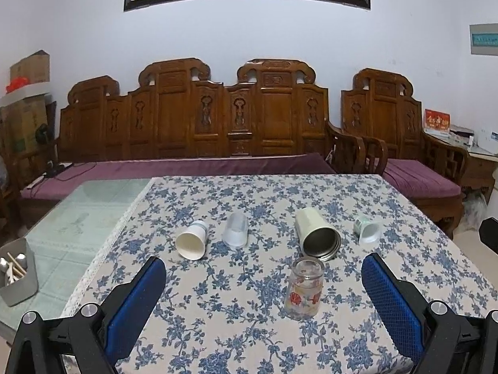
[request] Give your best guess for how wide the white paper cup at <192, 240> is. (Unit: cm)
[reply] 8.9 centimeters.
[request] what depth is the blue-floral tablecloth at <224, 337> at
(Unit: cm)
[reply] 35.3 centimeters.
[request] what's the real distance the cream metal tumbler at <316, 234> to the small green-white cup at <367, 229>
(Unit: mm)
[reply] 149 millimeters.
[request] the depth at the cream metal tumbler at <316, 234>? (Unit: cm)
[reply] 54.5 centimeters.
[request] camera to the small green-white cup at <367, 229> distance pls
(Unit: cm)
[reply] 58.1 centimeters.
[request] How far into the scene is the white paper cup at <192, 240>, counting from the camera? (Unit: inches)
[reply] 20.4 inches.
